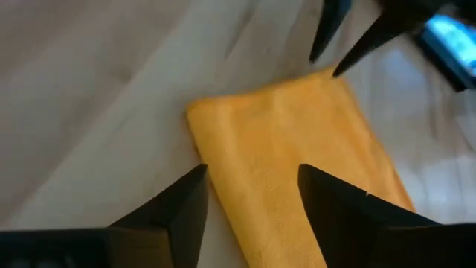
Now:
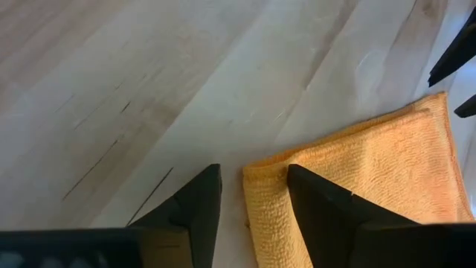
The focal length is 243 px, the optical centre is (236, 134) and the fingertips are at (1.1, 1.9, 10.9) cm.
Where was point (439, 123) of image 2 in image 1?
[336, 84]
